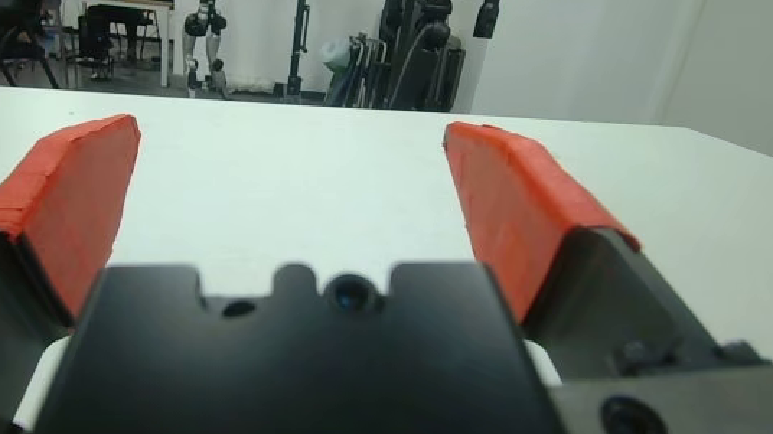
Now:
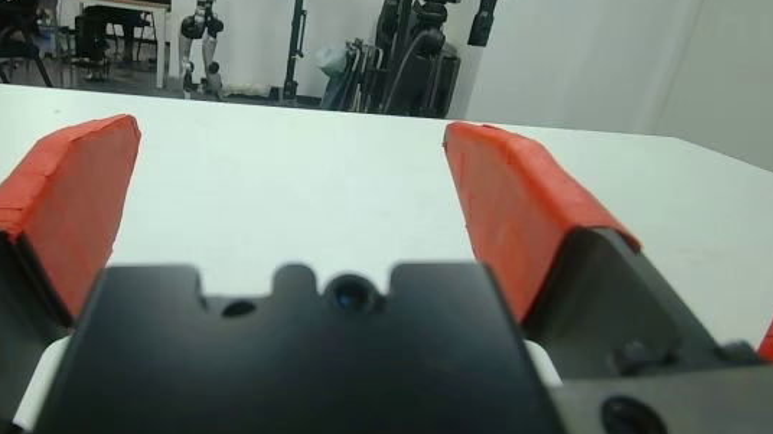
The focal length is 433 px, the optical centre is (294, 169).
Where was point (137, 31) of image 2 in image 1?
[140, 29]
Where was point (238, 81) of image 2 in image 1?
[242, 78]
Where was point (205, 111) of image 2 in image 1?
[208, 109]
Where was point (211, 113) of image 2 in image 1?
[214, 111]
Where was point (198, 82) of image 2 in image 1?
[202, 80]
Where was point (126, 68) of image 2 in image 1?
[130, 67]
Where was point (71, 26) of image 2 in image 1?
[75, 26]
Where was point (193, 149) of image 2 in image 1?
[204, 150]
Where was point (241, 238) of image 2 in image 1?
[256, 239]
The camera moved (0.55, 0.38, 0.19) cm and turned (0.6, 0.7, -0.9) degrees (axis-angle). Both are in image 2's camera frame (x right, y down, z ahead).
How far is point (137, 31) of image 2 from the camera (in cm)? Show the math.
Match in image 1: (140, 29)
Lens distortion: small
Corrected for the turn = (140, 29) rotated by (-0.6, -0.7, 0.9) degrees = (137, 31)
Disparity in x = 137 - 137 = 0 px, too small to triangulate
Estimated depth ≈ 394.8 cm
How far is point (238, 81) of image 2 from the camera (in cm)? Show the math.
Match in image 1: (242, 78)
Lens distortion: small
Corrected for the turn = (242, 78) rotated by (-0.6, -0.7, 0.9) degrees = (238, 82)
Disparity in y = 82 - 81 = 1 px, too small to triangulate
Estimated depth ≈ 322.3 cm
